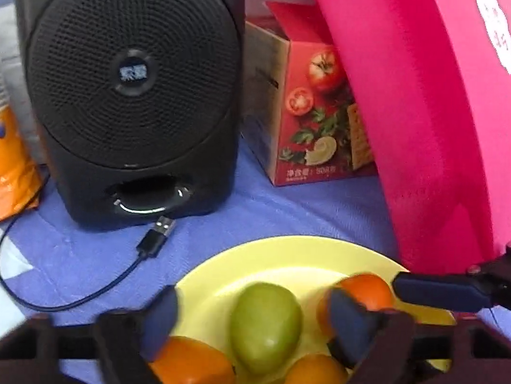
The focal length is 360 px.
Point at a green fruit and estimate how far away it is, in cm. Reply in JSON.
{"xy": [264, 326], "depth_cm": 17.5}
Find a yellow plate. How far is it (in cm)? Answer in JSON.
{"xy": [287, 262], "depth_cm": 22.5}
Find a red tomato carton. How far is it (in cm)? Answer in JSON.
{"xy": [316, 106], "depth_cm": 25.3}
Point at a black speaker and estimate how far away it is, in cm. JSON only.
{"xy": [132, 54], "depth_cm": 17.2}
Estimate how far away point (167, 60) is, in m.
0.18
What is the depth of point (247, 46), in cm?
26.9
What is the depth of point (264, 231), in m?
0.26
